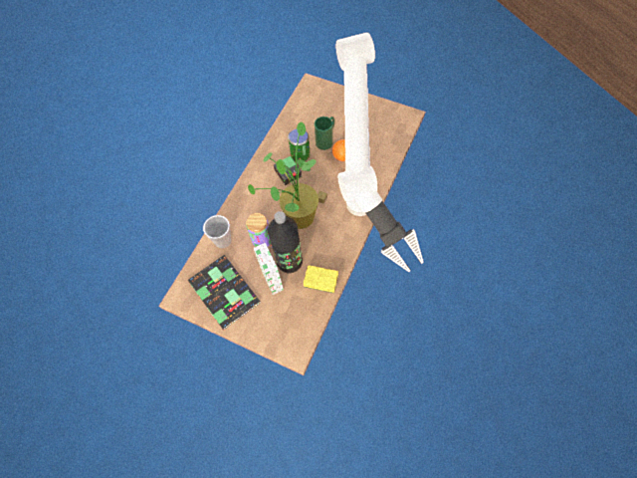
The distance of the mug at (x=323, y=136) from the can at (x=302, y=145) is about 0.10 meters.
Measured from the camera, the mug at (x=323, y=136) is 1.73 meters away.
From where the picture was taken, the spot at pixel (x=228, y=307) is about 1.53 meters away.
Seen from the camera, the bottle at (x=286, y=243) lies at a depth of 1.38 meters.
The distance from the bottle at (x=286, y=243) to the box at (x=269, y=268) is 0.09 meters.
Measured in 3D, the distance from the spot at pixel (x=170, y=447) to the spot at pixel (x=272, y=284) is 1.25 meters.
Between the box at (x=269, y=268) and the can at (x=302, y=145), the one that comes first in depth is the box.
